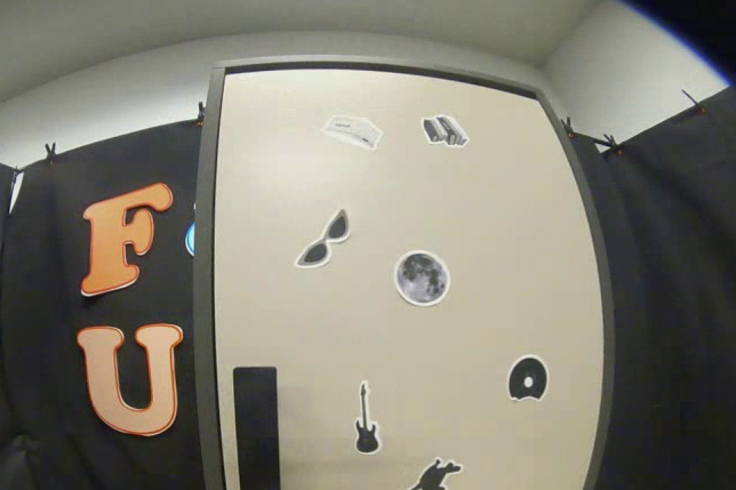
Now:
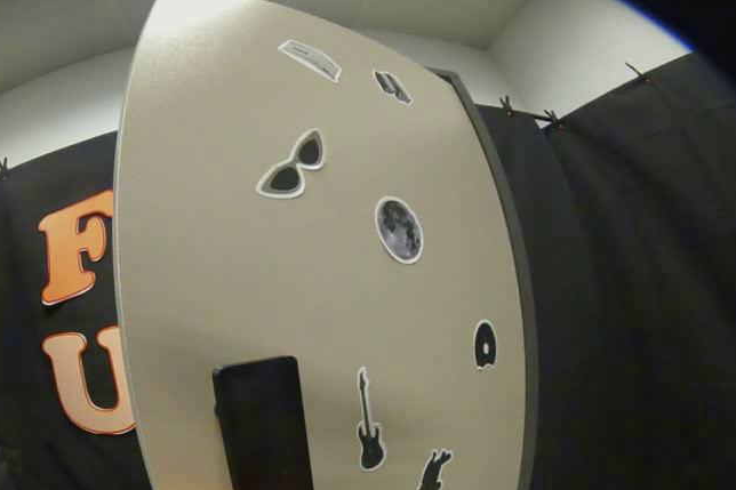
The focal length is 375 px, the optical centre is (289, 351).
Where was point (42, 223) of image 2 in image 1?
[88, 211]
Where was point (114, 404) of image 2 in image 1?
[147, 405]
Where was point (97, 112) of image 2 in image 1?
[150, 105]
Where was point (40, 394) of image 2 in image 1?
[69, 386]
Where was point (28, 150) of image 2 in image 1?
[78, 136]
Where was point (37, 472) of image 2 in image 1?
[55, 460]
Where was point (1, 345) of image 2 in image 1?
[34, 333]
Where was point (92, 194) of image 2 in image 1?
[142, 186]
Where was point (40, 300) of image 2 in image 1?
[79, 290]
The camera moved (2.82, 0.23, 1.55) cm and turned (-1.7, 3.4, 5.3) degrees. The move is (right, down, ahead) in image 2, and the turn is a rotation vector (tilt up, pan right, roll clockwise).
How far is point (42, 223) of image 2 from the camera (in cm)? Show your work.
In image 1: (88, 211)
Lens distortion: too large to triangulate
Depth ≈ 77.7 cm
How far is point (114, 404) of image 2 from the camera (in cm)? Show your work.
In image 1: (147, 405)
Lens distortion: too large to triangulate
Depth ≈ 77.7 cm
